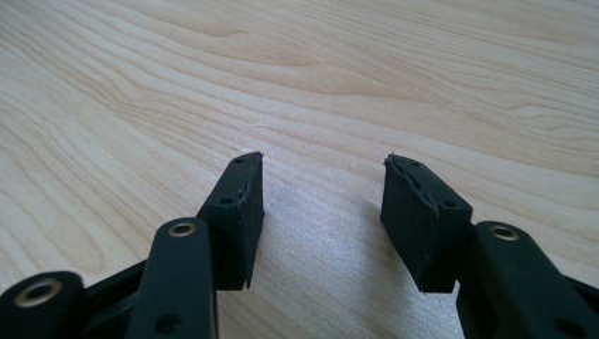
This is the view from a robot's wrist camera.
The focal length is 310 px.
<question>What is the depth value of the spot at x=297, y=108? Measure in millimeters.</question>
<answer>Around 140 mm</answer>
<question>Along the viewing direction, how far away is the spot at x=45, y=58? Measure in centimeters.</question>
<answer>Around 15.9 cm</answer>
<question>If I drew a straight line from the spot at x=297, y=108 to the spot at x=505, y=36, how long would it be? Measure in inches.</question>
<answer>Around 5.4 in</answer>
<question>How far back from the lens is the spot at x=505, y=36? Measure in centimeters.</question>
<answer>Around 17.8 cm</answer>
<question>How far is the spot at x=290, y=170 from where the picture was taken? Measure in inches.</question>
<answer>Around 4.7 in</answer>
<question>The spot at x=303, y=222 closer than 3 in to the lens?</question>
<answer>No</answer>
